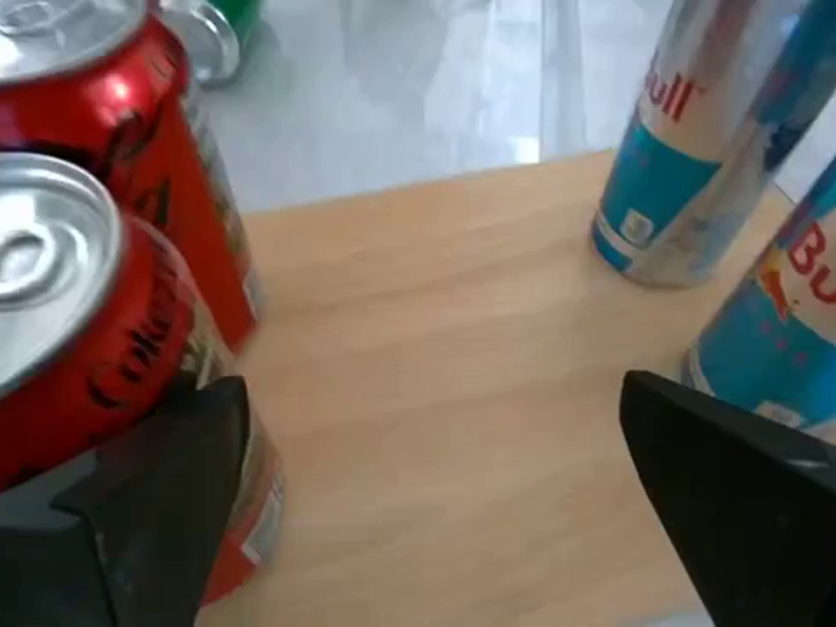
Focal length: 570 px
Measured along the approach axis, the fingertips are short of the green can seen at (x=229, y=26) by 32 centimetres.
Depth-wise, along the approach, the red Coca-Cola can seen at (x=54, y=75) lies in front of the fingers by 4 centimetres.
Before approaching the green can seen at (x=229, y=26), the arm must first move 11 centimetres left and 10 centimetres up.
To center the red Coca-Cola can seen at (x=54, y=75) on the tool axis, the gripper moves 8 centimetres left and 6 centimetres up.
